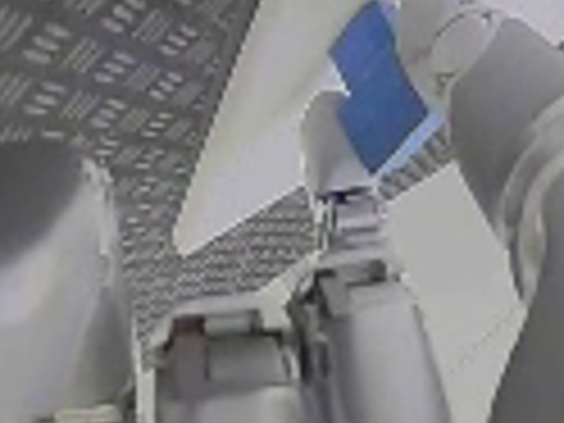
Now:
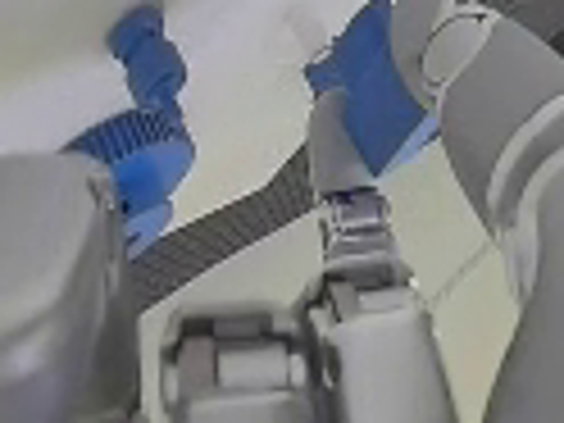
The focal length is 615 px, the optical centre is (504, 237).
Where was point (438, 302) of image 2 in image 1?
out of view
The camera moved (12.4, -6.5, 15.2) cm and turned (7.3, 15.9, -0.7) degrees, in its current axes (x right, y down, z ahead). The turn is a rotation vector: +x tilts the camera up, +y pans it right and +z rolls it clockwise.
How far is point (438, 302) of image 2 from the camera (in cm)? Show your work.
Match in image 1: out of view, so can't triangulate
Depth by eye ≈ 134.0 cm
